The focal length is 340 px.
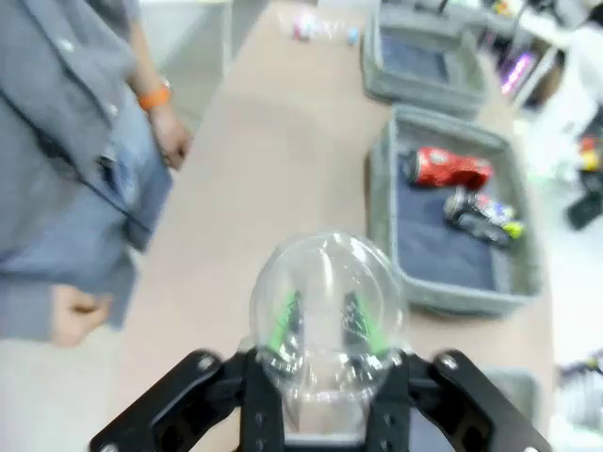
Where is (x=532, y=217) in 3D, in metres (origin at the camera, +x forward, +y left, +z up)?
(0.400, -0.311, 0.018)

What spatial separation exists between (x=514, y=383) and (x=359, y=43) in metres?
0.693

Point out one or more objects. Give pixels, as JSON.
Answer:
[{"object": "cup", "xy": [330, 273]}]

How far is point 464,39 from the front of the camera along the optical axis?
0.639 metres

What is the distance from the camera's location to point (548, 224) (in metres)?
0.696

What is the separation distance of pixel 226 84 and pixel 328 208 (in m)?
0.299

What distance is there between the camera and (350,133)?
0.527 meters

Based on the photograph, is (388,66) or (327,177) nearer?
(327,177)

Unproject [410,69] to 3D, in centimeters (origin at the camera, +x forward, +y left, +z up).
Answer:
(64.1, -21.7, 33.8)

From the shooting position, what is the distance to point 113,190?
0.392 m

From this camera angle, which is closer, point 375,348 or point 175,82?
point 375,348

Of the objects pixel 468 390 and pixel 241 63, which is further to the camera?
pixel 241 63

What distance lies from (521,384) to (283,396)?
35.2cm

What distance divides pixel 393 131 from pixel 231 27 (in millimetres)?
2390

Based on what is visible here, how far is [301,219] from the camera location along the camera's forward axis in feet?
1.451

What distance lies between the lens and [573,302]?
60.0cm

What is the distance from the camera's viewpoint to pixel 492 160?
509 millimetres

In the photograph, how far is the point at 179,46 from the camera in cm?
204.9
